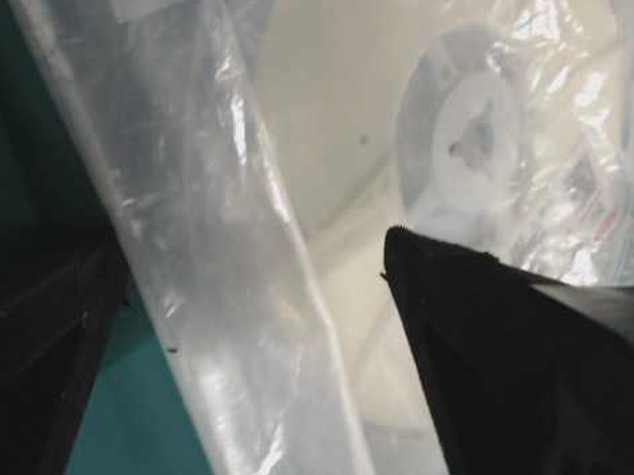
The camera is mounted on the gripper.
What is the depth value of point (304, 274)? A rough figure will do.
19 cm.
For this image, determine the depth of point (134, 427). A rough figure will do.
19 cm.
Point (153, 162) vs point (358, 154): is the first one nearer the camera? Yes or no?
Yes.
